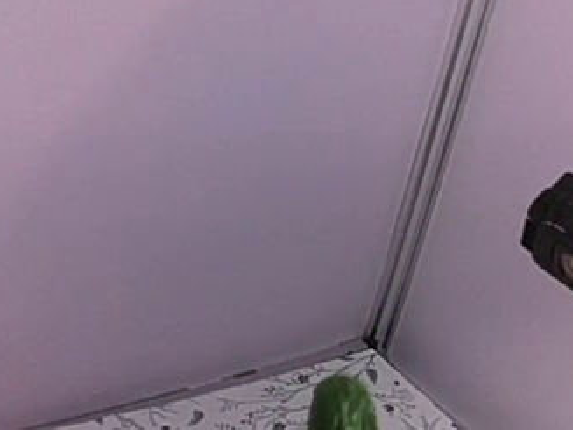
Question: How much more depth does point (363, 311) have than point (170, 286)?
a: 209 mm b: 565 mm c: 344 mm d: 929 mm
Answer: a

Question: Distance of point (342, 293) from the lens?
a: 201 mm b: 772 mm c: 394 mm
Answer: b

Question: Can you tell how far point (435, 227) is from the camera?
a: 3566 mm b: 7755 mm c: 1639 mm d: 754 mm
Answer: d

